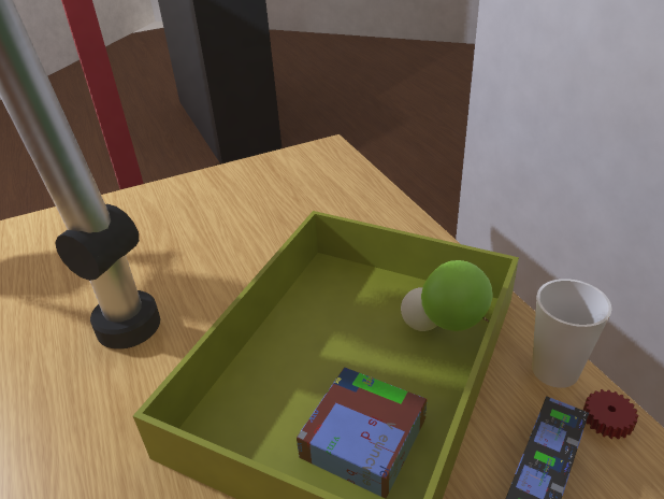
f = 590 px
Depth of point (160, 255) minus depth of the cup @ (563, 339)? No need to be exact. About 297 millimeters.
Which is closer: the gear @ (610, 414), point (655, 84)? The gear @ (610, 414) is nearer.
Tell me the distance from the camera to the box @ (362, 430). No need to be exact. The camera is 604 millimeters from the box @ (362, 430).
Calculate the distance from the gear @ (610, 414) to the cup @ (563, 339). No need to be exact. Roughly 96 millimeters in a straight line.
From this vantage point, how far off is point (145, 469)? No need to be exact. Point (145, 469) sits about 625 millimeters away.
